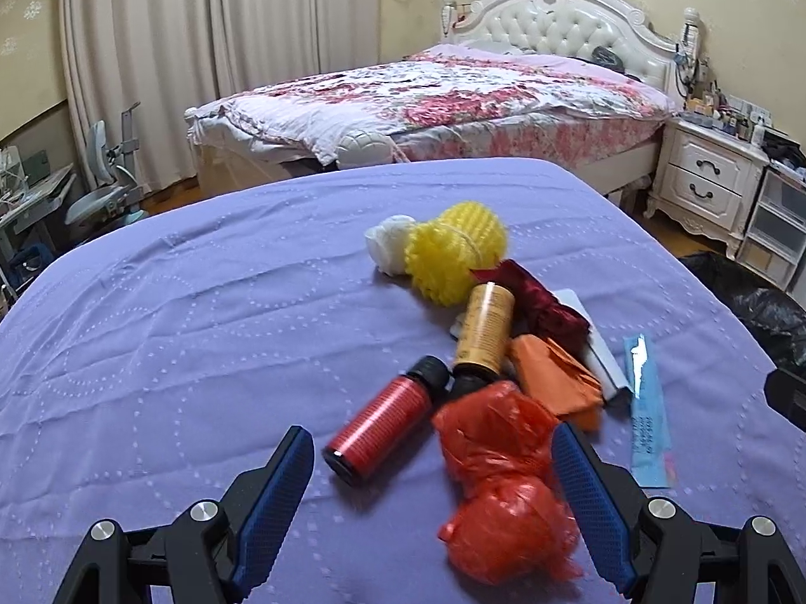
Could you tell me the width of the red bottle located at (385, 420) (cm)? It's about 2.2 cm across.
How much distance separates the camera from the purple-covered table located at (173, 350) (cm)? Estimated at 21.9 cm.
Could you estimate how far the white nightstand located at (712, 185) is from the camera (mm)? 1354 mm, roughly.
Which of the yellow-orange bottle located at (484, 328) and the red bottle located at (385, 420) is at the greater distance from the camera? The yellow-orange bottle.
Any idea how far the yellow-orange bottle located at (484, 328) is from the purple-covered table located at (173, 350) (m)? It's about 0.201 m.
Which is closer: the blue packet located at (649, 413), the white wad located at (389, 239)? The blue packet is closer.
